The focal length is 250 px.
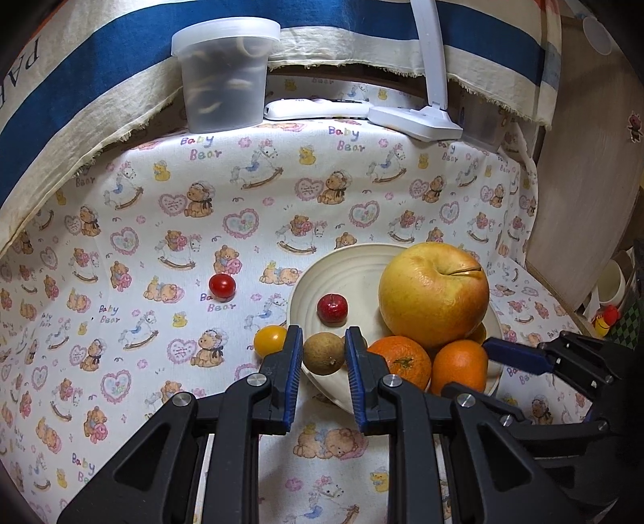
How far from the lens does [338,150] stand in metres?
0.21

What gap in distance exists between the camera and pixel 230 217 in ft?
0.75

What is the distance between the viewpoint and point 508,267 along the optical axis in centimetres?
34.7

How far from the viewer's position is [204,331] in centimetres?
19.7

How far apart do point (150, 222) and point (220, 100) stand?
0.13 meters

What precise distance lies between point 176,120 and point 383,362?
1.035ft

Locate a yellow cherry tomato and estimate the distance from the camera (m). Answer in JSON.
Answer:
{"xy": [269, 341], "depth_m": 0.170}

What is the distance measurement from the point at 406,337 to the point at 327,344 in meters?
0.07

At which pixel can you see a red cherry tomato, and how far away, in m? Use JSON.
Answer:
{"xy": [222, 287], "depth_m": 0.219}

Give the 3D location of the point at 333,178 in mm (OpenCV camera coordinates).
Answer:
(12, -88, 230)

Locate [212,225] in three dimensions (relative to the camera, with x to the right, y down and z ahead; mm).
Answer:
(-107, -43, 225)

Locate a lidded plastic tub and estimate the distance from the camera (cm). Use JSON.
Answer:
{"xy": [226, 77], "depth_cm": 15.1}

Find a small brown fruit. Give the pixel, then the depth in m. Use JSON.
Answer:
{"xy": [324, 353], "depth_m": 0.120}

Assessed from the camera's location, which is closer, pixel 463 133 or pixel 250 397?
pixel 250 397

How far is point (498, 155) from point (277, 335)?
386mm

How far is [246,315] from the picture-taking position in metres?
0.21

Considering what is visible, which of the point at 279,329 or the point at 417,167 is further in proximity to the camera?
the point at 417,167

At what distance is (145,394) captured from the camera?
0.462 feet

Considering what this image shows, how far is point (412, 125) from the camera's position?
0.21 metres

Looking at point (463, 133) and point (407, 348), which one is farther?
point (463, 133)

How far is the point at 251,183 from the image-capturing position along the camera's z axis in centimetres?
20.9
